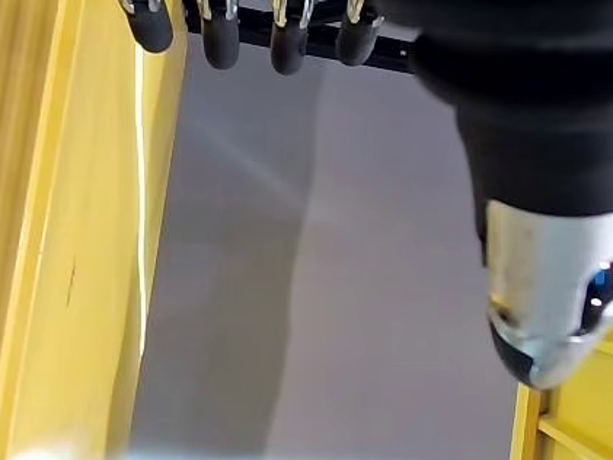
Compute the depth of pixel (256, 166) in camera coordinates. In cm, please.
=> The camera is 94 centimetres from pixel (256, 166).
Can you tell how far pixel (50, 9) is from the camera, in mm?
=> The depth is 229 millimetres.
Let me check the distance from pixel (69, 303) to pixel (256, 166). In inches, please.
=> Straight line: 27 inches.
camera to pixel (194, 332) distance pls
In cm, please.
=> 91 centimetres or so.
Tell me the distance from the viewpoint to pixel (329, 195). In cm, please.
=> Approximately 96 centimetres.
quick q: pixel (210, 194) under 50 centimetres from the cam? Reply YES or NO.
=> NO
